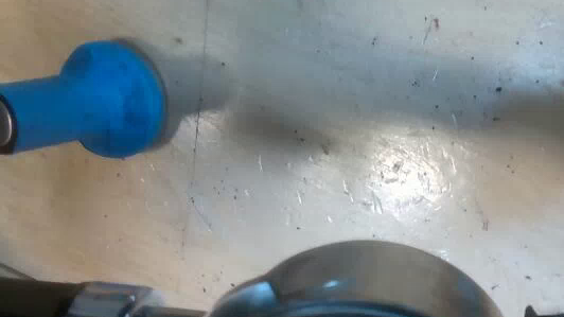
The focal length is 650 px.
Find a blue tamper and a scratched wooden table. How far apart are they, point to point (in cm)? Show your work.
Blue tamper: pixel (101, 99), depth: about 25.9 cm
Scratched wooden table: pixel (424, 136), depth: about 24.9 cm
Gap across the image: about 12.9 cm
Depth gap = 25.9 - 24.9 = 1.0 cm
Total distance = sqrt(gap across the image^2 + depth gap^2) = sqrt(12.9^2 + 1.0^2) = 12.9 cm
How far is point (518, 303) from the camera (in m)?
0.256
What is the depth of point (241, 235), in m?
0.294
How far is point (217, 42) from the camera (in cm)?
26.9
